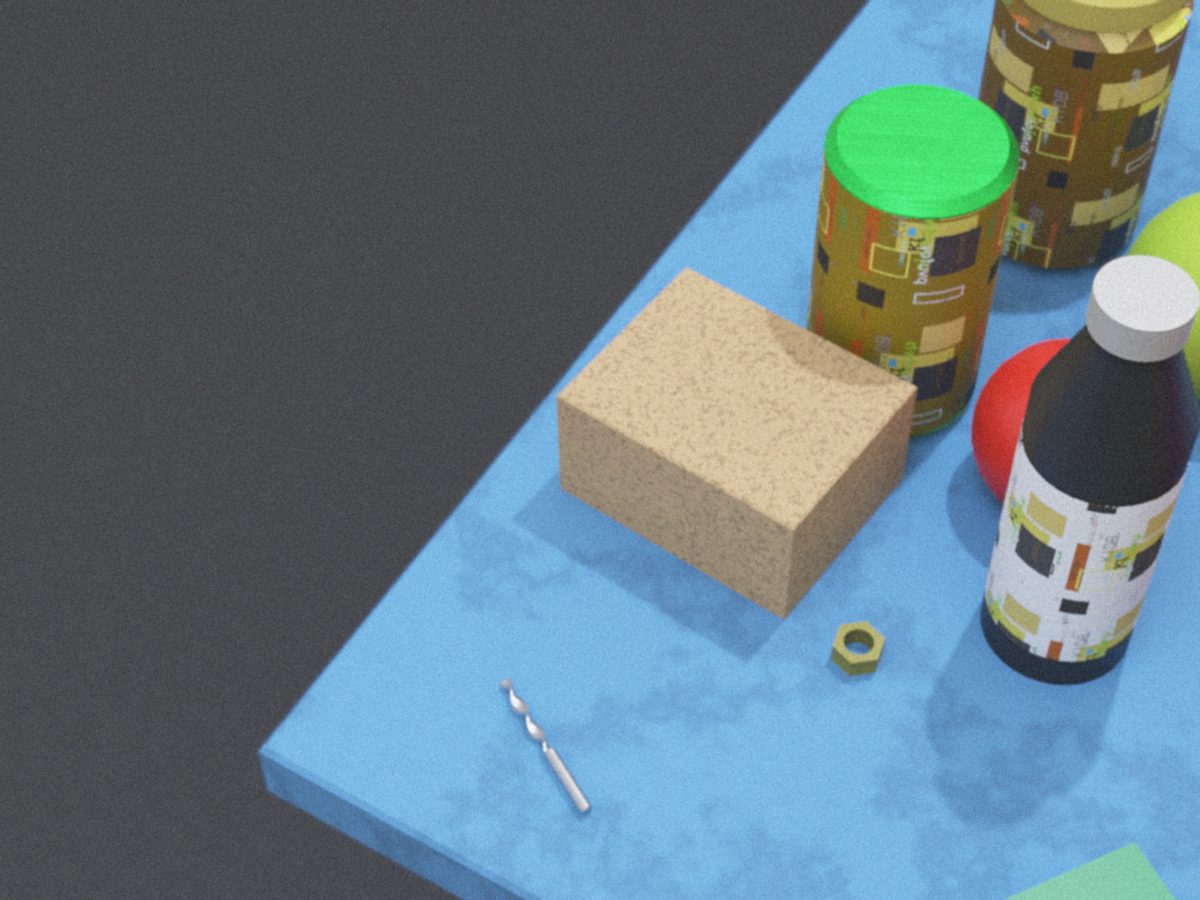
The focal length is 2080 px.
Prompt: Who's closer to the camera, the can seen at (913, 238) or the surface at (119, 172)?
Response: the can seen at (913, 238)

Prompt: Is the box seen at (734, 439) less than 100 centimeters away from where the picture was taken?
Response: yes

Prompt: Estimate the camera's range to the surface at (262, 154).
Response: approx. 201.0 centimeters

